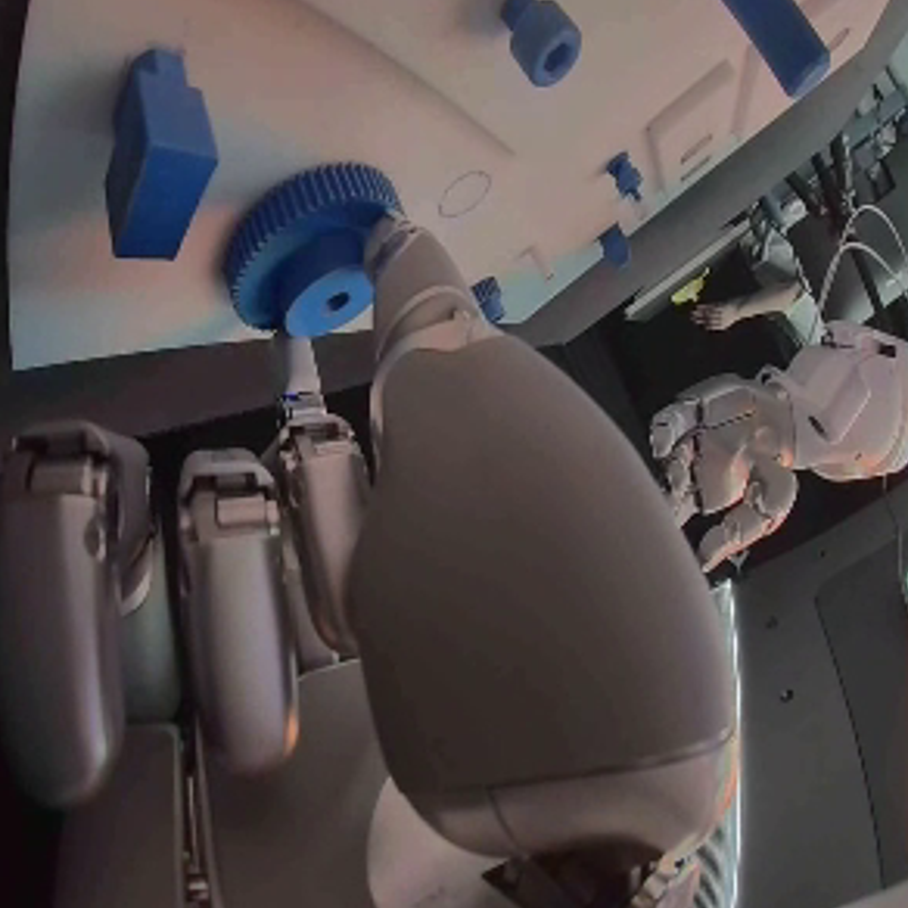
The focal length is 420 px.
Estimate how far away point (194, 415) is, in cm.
21.7
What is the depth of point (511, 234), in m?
0.21
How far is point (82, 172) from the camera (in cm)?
6.9
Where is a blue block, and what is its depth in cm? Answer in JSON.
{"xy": [157, 147], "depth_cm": 5.0}
